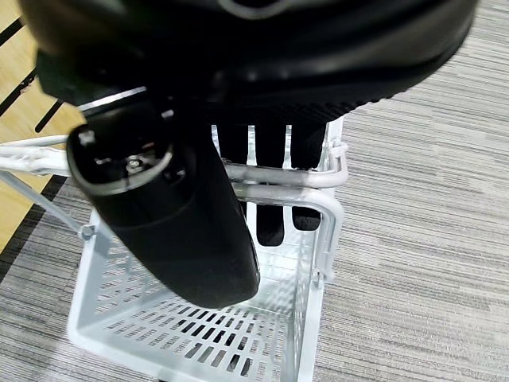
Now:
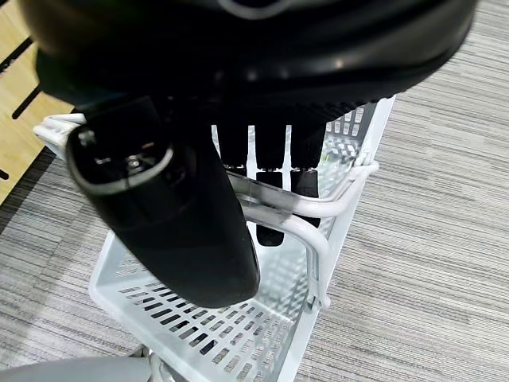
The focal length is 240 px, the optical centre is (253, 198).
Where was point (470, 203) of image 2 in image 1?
[478, 195]
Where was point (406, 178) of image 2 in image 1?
[415, 175]
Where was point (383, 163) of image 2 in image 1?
[393, 161]
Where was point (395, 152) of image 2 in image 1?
[403, 150]
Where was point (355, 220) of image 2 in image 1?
[371, 216]
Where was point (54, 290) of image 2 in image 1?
hidden
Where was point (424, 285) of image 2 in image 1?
[443, 276]
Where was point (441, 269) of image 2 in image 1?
[457, 259]
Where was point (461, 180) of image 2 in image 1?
[468, 174]
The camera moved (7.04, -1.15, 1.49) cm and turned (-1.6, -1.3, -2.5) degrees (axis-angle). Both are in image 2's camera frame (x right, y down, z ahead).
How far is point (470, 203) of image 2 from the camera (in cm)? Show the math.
Same point in image 1: (478, 195)
Lens distortion: small
Without the rotation = (478, 195) rotated by (1.6, 1.3, 2.5) degrees = (489, 198)
Parallax in x = 489 - 470 = 19 px
Pixels from centre = 489 - 253 = 236 px
Depth = (focal length * move right - pixels from centre * move ahead) / parallax = (240 * 7.04 - 236 * 1.49) / 19 = (1689.6 - 351.64) / 19 = 1337.96 / 19 = 70.4 cm
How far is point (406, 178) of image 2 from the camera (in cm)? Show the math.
Same point in image 1: (415, 175)
Lens distortion: small
Without the rotation = (415, 175) rotated by (1.6, 1.3, 2.5) degrees = (425, 175)
Parallax in x = 425 - 406 = 19 px
Pixels from centre = 425 - 253 = 172 px
Depth = (focal length * move right - pixels from centre * move ahead) / parallax = (240 * 7.04 - 172 * 1.49) / 19 = (1689.6 - 256.28) / 19 = 1433.32 / 19 = 75.4 cm
